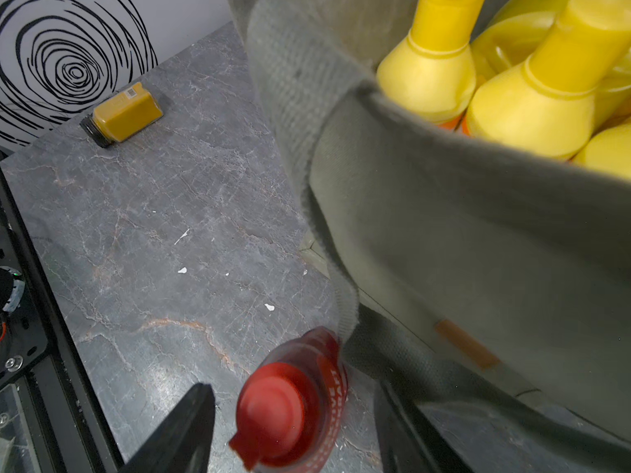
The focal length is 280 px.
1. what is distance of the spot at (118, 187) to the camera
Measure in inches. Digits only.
14.8
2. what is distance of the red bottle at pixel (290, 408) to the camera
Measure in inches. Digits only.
3.4
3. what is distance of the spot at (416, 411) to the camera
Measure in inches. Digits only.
3.1
